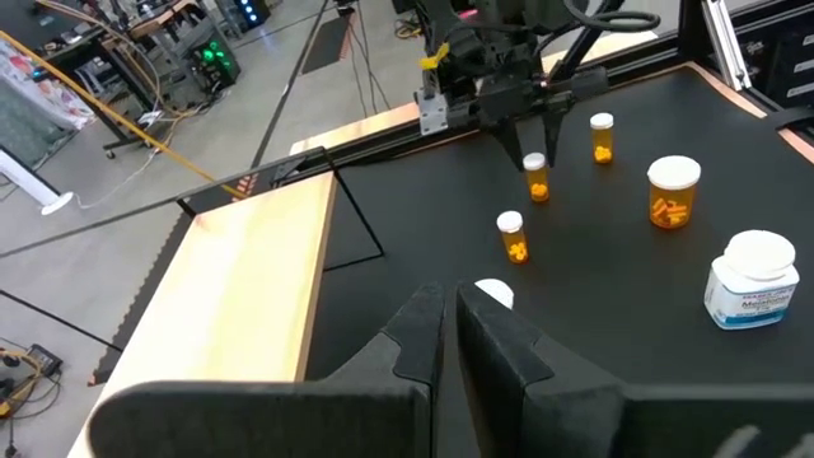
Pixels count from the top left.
(1) The tiny translucent orange pill bottle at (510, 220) doesn't move. Which way, right or left, does the white cap at (674, 172) need to travel in the image to reach it? Format: JSON
Solution: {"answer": "left"}
(2) Determine whether a 50 centimeters forward translation of the gripper leaves the fingertips short of the point level with the white cap at (674, 172). Format: JSON
Solution: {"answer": false}
